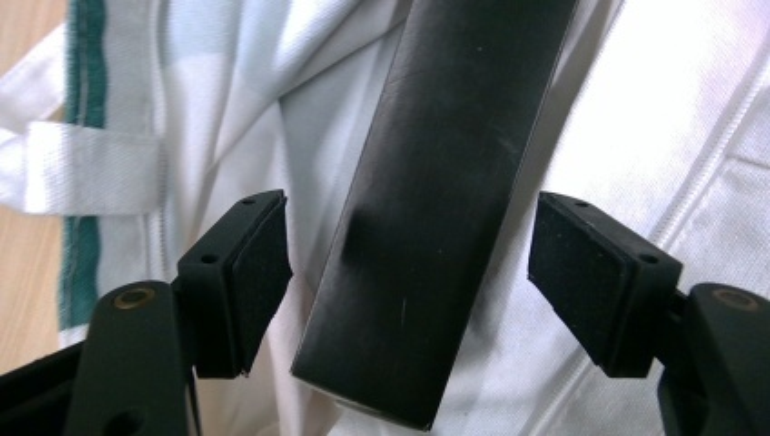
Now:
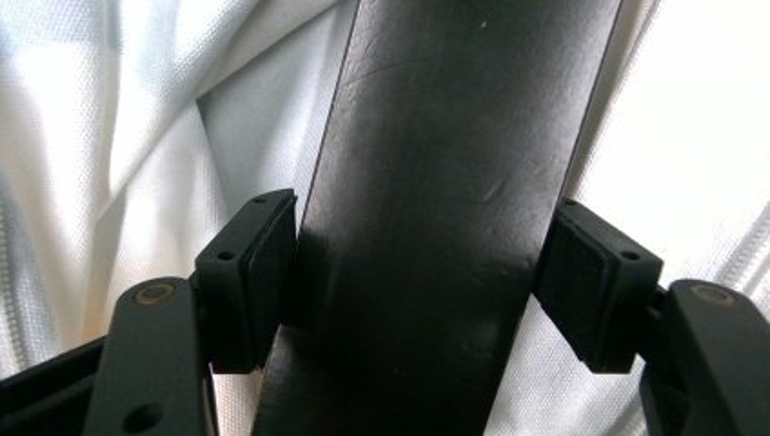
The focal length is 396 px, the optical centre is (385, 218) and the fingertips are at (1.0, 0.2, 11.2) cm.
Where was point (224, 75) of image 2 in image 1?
[298, 82]
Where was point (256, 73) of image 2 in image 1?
[320, 84]
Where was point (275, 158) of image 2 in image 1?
[328, 146]
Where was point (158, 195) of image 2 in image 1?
[243, 166]
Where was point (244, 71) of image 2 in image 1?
[311, 82]
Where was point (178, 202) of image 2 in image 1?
[257, 174]
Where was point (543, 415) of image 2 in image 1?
[523, 344]
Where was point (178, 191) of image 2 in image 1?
[259, 166]
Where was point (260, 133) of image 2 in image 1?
[319, 127]
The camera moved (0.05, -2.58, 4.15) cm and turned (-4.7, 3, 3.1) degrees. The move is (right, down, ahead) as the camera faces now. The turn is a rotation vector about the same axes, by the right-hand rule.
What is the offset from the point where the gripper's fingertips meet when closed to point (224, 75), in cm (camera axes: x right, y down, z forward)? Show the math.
In image 1: (298, 82)
Lens distortion: small
Corrected for the turn = (298, 82) rotated by (4.7, -3, -3.1) degrees = (264, 48)
Parallax in x = 264 - 224 = 40 px
Pixels from centre = 264 - 385 = -121 px
Depth = (focal length · move right - pixels from centre · move ahead) / parallax = (396 · 0.05 - (-121) · 4.15) / 40 = (19.8 - (-502.15)) / 40 = 521.95 / 40 = 13.0 cm
Right of the camera = (x - centre x) · depth / focal length = (224 - 385) · 13.0 / 396 = -5.3 cm
Down from the camera = (y - centre y) · depth / focal length = (75 - 218) · 13.0 / 396 = -4.7 cm
Offset = (right, down, depth) - fingertips = (-5.3, -4.7, 13.0) - (1.0, 0.2, 11.2) = (-6.3, -4.9, 1.8) cm
Would the fingertips close on that exact spot? no
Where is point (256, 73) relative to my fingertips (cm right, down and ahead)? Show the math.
In image 1: (320, 84)
Lens distortion: small
Corrected for the turn = (320, 84) rotated by (4.7, -3, -3.1) degrees = (288, 50)
Parallax in x = 288 - 256 = 32 px
Pixels from centre = 288 - 385 = -97 px
Depth = (focal length · move right - pixels from centre · move ahead) / parallax = (396 · 0.05 - (-97) · 4.15) / 32 = (19.8 - (-402.55)) / 32 = 422.35 / 32 = 13.2 cm
Right of the camera = (x - centre x) · depth / focal length = (256 - 385) · 13.2 / 396 = -4.3 cm
Down from the camera = (y - centre y) · depth / focal length = (73 - 218) · 13.2 / 396 = -4.8 cm
Offset = (right, down, depth) - fingertips = (-4.3, -4.8, 13.2) - (1.0, 0.2, 11.2) = (-5.3, -5.0, 2.0) cm
Would the fingertips close on that exact spot? no
